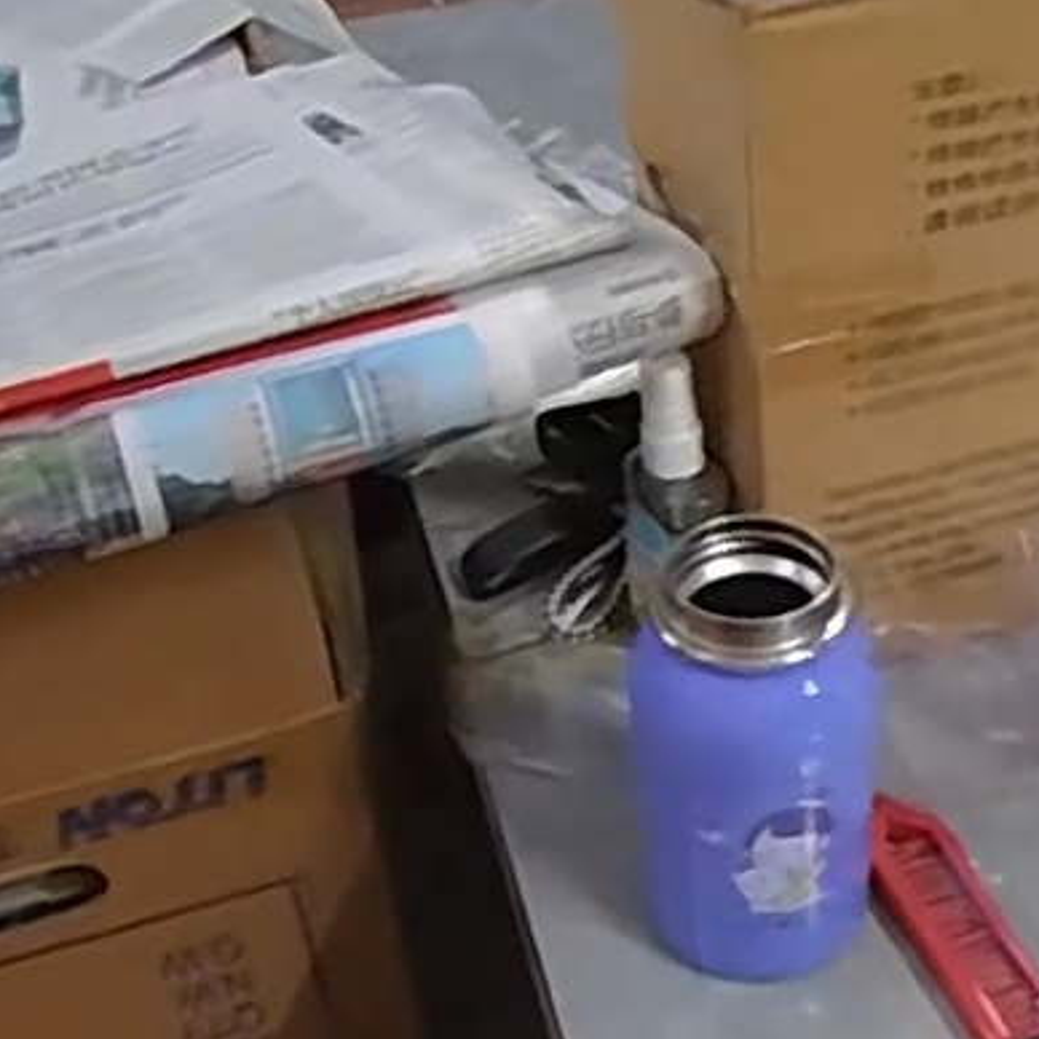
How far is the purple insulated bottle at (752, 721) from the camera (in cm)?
50.9
